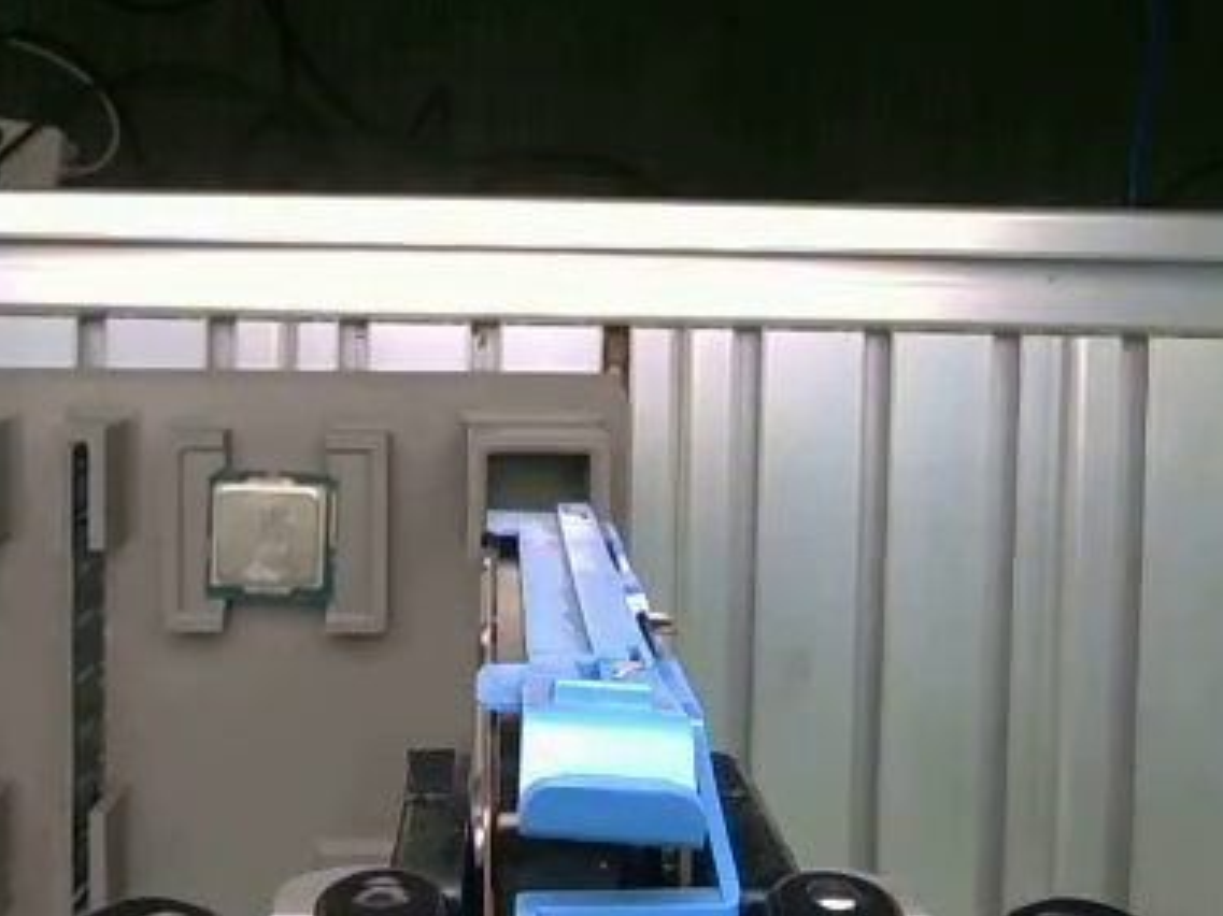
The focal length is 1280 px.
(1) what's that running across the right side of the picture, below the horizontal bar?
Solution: it's a silver metal surface with long grooves in it.
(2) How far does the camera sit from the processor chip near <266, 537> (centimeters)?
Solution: Around 36.5 cm.
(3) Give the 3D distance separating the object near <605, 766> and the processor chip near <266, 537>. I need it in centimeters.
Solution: approx 25.1 cm
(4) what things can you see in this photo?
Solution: cpu, grey holder, blue plastic part, grooved metal surface, cables
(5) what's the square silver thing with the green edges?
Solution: it's a computer processor.
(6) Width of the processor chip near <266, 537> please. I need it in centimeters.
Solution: I'd say 3.6 cm.
